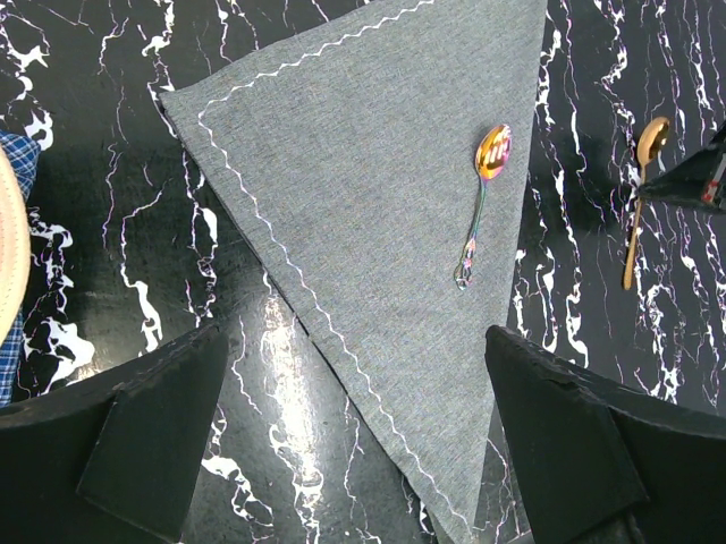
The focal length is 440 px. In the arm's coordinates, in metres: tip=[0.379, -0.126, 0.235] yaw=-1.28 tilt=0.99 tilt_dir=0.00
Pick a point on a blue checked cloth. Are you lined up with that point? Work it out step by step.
Blue checked cloth: pixel (20, 150)
Spot straight below the gripper: (250, 314)
Gap right in the image: about -0.130 m
Gap up in the image: about 0.085 m
Image right, in the arm's axes = (cos(yaw), sin(yaw)) = (cos(-1.28), sin(-1.28)) = (0.287, -0.958)
Image up, in the arm's axes = (-sin(yaw), cos(yaw)) = (0.958, 0.287)
Move = gap right * image right + gap up * image up = -0.130 * (0.287, -0.958) + 0.085 * (0.958, 0.287) = (0.044, 0.149) m
Target = tip + move = (0.379, -0.126) + (0.044, 0.149) = (0.423, 0.023) m
Distance to move = sqrt(0.044^2 + 0.149^2) = 0.155 m
Lined up (within 0.02 m)? 0.155 >= 0.02, so no
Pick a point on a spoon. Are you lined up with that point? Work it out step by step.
Spoon: pixel (492, 153)
Spot straight below the gripper: (250, 314)
Gap right in the image: about 0.225 m
Gap up in the image: about 0.156 m
Image right, in the arm's axes = (cos(yaw), sin(yaw)) = (cos(-1.28), sin(-1.28)) = (0.287, -0.958)
Image up, in the arm's axes = (-sin(yaw), cos(yaw)) = (0.958, 0.287)
Move = gap right * image right + gap up * image up = 0.225 * (0.287, -0.958) + 0.156 * (0.958, 0.287) = (0.214, -0.171) m
Target = tip + move = (0.379, -0.126) + (0.214, -0.171) = (0.593, -0.297) m
Distance to move = sqrt(0.214^2 + (-0.171)^2) = 0.274 m
Lined up (within 0.02 m)? 0.274 >= 0.02, so no
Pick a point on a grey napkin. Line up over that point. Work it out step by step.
Grey napkin: pixel (334, 141)
Spot straight below the gripper: (250, 314)
Gap right in the image: about 0.066 m
Gap up in the image: about 0.148 m
Image right, in the arm's axes = (cos(yaw), sin(yaw)) = (cos(-1.28), sin(-1.28)) = (0.287, -0.958)
Image up, in the arm's axes = (-sin(yaw), cos(yaw)) = (0.958, 0.287)
Move = gap right * image right + gap up * image up = 0.066 * (0.287, -0.958) + 0.148 * (0.958, 0.287) = (0.161, -0.021) m
Target = tip + move = (0.379, -0.126) + (0.161, -0.021) = (0.540, -0.147) m
Distance to move = sqrt(0.161^2 + (-0.021)^2) = 0.162 m
Lined up before moving (within 0.02 m)? 0.162 >= 0.02, so no
